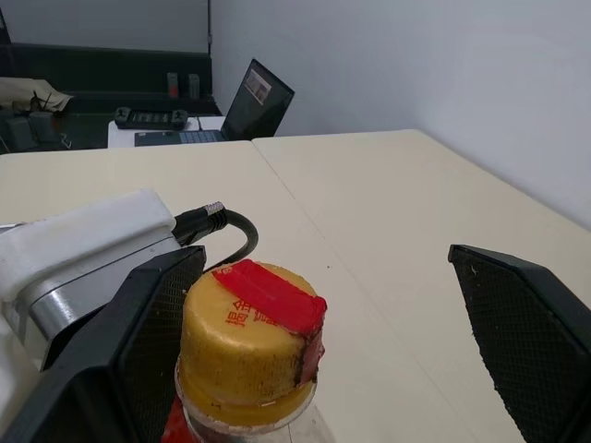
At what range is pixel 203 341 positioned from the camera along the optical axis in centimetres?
7.3

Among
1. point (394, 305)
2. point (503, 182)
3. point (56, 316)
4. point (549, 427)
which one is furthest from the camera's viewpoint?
point (503, 182)

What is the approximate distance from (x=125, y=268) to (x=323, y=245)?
0.344 m

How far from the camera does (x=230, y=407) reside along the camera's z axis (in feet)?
0.243

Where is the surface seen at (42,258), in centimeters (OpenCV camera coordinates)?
(-6.8, 1.1, 9.8)

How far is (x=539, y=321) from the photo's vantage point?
6.6 centimetres

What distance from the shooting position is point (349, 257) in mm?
426

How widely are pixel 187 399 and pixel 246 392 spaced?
1.4 centimetres

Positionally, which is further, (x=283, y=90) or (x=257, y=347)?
(x=283, y=90)

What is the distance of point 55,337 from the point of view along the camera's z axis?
9.6 cm

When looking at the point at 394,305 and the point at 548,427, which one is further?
the point at 394,305

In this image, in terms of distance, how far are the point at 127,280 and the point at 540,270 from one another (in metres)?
0.086

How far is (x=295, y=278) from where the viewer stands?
85mm

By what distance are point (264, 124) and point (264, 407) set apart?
2.762 feet

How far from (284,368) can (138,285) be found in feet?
0.111

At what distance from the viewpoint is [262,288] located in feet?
0.250

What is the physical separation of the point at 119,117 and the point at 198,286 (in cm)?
102.1

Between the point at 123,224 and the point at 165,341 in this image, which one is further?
the point at 123,224

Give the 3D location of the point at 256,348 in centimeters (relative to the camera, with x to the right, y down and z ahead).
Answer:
(-0.7, 2.5, 7.0)

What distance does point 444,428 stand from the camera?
26.8 cm

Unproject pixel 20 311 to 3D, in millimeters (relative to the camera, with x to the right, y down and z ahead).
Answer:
(-76, 26, 99)

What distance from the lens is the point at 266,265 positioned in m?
0.085

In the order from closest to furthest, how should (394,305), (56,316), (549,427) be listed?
1. (549,427)
2. (56,316)
3. (394,305)
